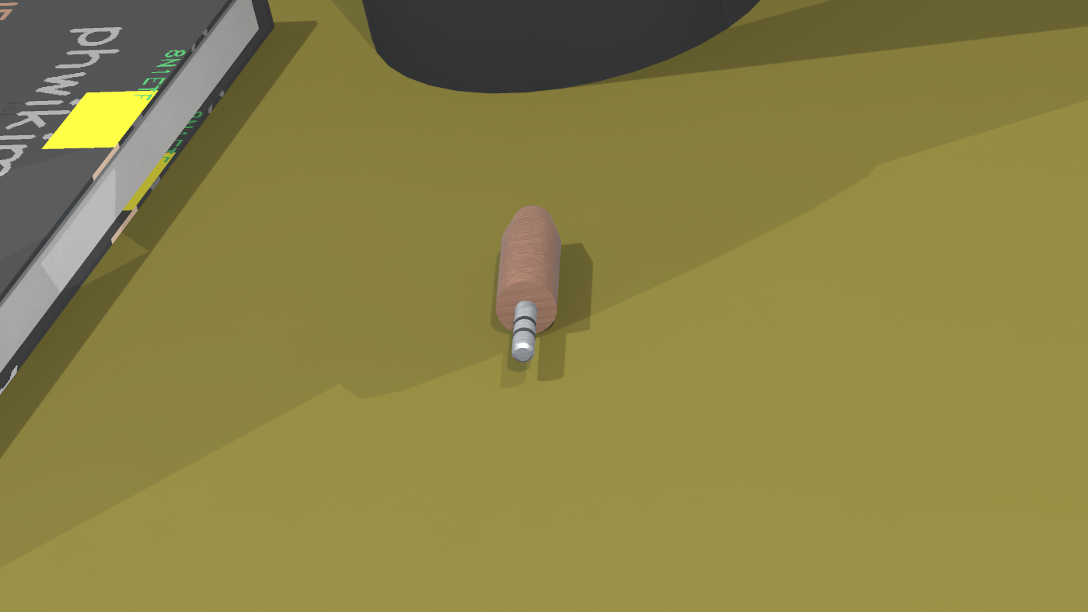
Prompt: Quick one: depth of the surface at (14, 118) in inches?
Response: It's about 29.5 inches away.

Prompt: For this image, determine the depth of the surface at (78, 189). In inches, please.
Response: Roughly 28.4 inches.

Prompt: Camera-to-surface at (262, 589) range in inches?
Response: That's 24.7 inches.

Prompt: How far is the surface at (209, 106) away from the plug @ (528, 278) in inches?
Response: The distance is about 4.6 inches.

